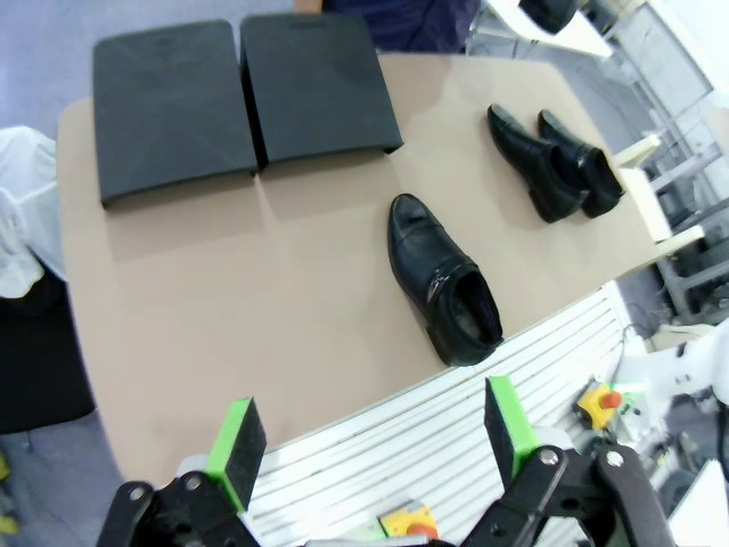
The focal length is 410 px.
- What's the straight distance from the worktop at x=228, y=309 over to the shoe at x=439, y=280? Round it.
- approximately 28 cm
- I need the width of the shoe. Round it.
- approximately 11 cm
